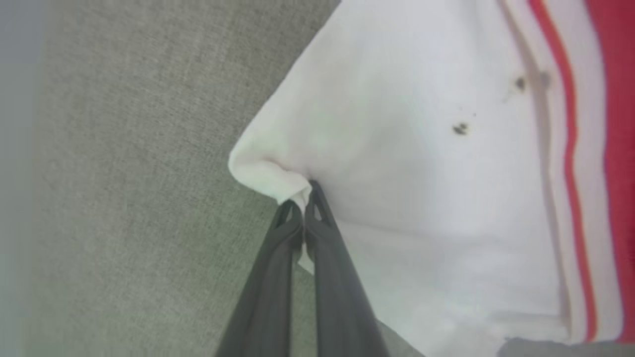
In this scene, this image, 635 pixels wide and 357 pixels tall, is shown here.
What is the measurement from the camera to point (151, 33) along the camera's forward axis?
88 mm

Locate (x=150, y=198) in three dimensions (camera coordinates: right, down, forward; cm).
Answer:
(-7.2, 1.2, 10.5)

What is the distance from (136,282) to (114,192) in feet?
0.156

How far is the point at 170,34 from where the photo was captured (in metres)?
0.086

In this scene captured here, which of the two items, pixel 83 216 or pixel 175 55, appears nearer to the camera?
pixel 175 55

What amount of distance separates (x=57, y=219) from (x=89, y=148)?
1.97 inches

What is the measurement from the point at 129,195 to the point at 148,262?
0.034m

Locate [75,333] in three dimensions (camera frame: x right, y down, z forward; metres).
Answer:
(-0.150, 0.101, 0.142)

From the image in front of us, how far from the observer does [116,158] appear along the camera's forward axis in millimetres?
103

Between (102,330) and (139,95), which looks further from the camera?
(102,330)

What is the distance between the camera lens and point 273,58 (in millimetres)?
83

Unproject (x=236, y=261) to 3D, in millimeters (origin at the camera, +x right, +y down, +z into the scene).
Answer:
(-35, 39, 107)

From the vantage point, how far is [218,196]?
99 mm

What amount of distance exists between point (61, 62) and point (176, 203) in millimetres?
78

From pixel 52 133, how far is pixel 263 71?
108 millimetres

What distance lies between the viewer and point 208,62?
8.6 centimetres

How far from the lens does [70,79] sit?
9.9cm

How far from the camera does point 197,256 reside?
4.27 inches

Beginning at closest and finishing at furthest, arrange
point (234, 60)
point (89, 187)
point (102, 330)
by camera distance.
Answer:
point (234, 60), point (89, 187), point (102, 330)

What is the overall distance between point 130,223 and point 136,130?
0.145 feet

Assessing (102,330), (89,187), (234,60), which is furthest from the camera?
(102,330)

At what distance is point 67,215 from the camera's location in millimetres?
118

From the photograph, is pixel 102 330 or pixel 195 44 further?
pixel 102 330
